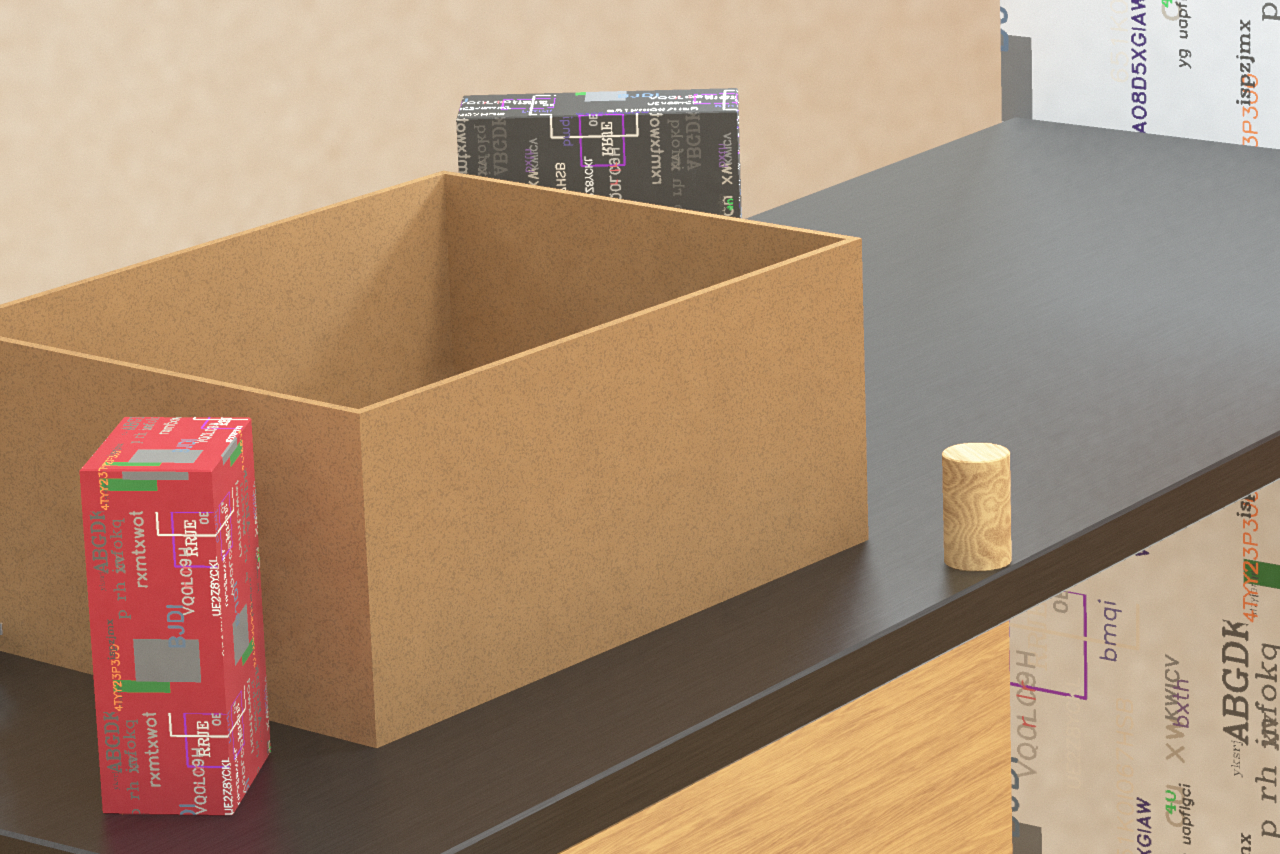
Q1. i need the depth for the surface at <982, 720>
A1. The surface at <982, 720> sits about 5.05 metres away.

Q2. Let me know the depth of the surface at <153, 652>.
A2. 2.35 metres.

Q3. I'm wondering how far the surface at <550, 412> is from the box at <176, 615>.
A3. Somewhere around 0.26 metres.

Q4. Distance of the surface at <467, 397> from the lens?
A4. Somewhere near 2.46 metres.

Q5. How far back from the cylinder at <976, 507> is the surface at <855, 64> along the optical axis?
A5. Close to 4.30 metres.

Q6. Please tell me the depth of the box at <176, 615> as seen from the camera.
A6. I'd say 2.34 metres.

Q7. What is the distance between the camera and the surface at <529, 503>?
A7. Roughly 2.51 metres from the viewpoint.

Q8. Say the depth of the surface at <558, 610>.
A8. It's roughly 2.55 metres from the lens.

